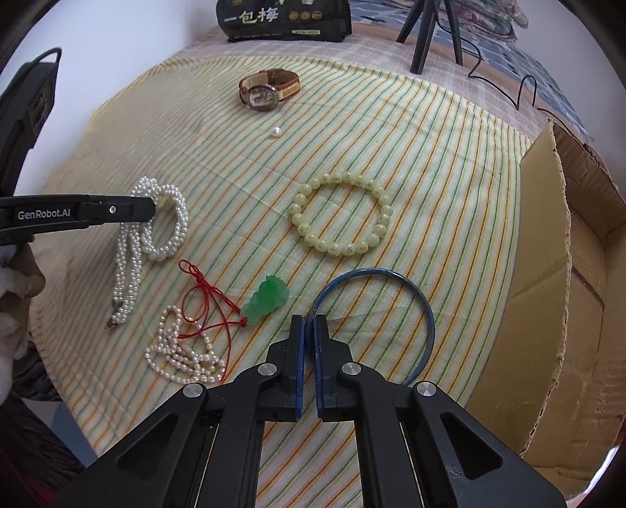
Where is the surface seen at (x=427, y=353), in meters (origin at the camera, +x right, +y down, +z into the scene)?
(0.064, 0.051, 0.112)

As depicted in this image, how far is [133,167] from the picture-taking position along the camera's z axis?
185mm

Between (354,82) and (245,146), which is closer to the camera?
(245,146)

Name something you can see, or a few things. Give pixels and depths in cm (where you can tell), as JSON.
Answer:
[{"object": "small pearl strand", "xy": [176, 351]}, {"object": "cream bead bracelet", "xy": [340, 213]}, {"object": "dark packet", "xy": [282, 19]}, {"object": "brown-strap watch", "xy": [268, 91], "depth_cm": 17.7}, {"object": "loose pearl", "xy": [276, 131], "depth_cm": 17.2}, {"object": "pearl necklace", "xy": [164, 222]}]

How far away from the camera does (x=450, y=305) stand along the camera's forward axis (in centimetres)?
11.8

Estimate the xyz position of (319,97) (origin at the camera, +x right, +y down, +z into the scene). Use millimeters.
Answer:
(11, -153, 190)

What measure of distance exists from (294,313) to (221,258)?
0.185ft

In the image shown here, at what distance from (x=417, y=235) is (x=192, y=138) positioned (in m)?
0.20

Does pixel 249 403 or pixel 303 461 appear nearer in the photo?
pixel 249 403

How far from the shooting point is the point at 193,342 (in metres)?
0.13

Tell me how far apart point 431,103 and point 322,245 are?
19.3 cm

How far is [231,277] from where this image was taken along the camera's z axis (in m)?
0.14

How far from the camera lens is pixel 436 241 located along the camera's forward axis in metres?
0.13

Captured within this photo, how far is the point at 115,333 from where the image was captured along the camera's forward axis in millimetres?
131

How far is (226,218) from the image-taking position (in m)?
0.15

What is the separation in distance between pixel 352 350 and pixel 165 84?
1.363ft

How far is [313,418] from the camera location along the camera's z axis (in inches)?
4.20
